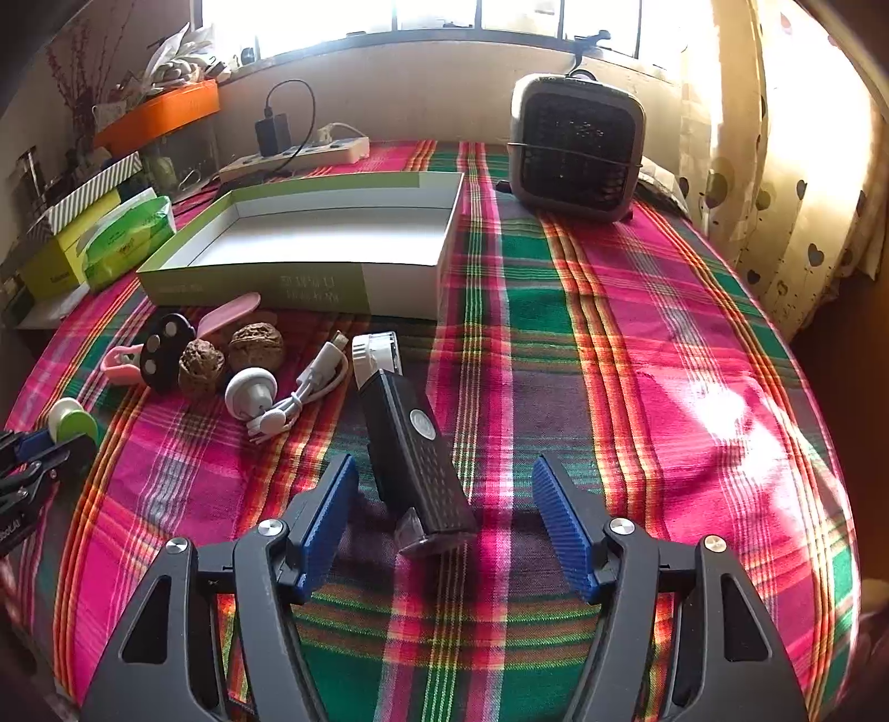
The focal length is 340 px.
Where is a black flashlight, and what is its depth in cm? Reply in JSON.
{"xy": [414, 444], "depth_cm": 10.8}
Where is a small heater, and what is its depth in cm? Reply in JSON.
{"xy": [578, 147], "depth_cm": 22.2}
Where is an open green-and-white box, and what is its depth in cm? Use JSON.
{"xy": [311, 244], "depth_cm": 24.0}
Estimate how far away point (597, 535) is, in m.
0.070
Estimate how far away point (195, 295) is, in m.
0.189
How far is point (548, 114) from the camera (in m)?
0.210
